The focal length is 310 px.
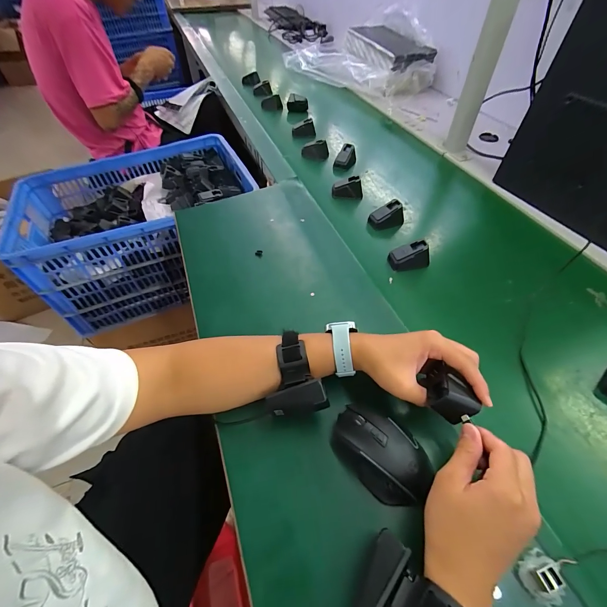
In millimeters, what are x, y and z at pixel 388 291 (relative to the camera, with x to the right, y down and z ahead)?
(144, -20, 517)

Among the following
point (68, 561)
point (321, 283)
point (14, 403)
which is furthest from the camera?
point (321, 283)

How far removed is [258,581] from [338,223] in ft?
2.015

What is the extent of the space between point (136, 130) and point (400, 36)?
1051 millimetres

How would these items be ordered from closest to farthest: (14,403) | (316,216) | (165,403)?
1. (14,403)
2. (165,403)
3. (316,216)

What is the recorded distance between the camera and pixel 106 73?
0.876m

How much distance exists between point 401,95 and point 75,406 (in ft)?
4.030

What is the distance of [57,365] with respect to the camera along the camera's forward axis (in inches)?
10.44

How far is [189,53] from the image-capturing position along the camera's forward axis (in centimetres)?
194.6

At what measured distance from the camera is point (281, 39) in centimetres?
165.1

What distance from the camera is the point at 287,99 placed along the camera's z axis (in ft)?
3.421

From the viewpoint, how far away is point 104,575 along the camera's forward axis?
0.281 m

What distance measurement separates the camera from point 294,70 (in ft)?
4.156

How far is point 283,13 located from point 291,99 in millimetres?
1313

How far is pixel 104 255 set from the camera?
72.8cm

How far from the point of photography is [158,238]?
0.747 meters

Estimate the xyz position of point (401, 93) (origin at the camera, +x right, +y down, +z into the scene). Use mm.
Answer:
(333, -715, 1043)

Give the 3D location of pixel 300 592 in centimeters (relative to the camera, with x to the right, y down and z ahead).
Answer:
(-0.3, 27.1, 28.7)

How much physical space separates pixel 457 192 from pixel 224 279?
606mm

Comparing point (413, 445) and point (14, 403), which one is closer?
point (14, 403)

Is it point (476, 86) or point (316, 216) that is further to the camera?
point (476, 86)

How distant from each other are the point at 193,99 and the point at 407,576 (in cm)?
146.0

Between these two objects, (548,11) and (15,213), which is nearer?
(548,11)
